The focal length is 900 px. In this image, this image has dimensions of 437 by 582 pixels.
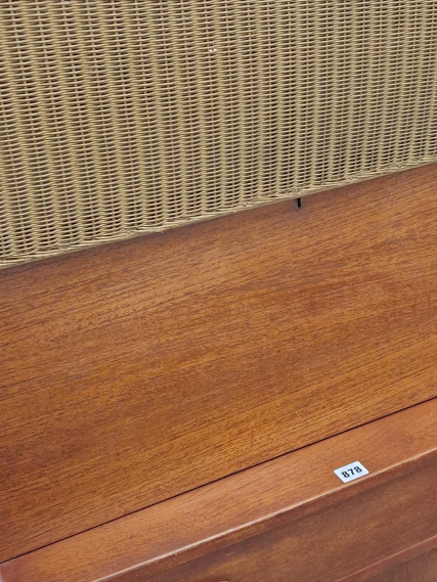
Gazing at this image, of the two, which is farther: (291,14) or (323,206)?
(323,206)

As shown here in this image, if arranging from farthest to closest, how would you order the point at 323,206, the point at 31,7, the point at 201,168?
the point at 323,206
the point at 201,168
the point at 31,7

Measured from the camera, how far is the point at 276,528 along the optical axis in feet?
2.95

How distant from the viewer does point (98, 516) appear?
0.85m

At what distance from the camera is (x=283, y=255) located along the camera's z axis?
85 centimetres

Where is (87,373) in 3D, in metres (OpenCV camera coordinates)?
(-0.11, 0.07, 0.80)

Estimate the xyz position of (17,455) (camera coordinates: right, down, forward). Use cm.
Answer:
(-17, 14, 80)

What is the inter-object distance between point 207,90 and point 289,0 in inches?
3.6

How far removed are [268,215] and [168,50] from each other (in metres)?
0.22

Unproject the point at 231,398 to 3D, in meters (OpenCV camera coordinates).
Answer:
(0.01, 0.11, 0.88)

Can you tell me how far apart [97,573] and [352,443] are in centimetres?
30

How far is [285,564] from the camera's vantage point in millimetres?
937

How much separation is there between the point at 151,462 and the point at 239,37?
1.33 ft

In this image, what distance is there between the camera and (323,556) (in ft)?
3.16

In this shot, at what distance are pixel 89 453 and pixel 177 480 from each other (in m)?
0.10

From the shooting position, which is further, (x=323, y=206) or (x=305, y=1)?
(x=323, y=206)

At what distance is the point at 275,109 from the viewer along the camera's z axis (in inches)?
28.8

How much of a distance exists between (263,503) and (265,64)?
0.43 metres

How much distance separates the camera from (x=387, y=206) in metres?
0.89

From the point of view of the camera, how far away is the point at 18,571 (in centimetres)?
82

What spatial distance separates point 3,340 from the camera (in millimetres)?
755

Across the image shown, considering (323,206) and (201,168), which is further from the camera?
(323,206)

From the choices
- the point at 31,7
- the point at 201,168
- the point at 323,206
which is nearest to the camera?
the point at 31,7
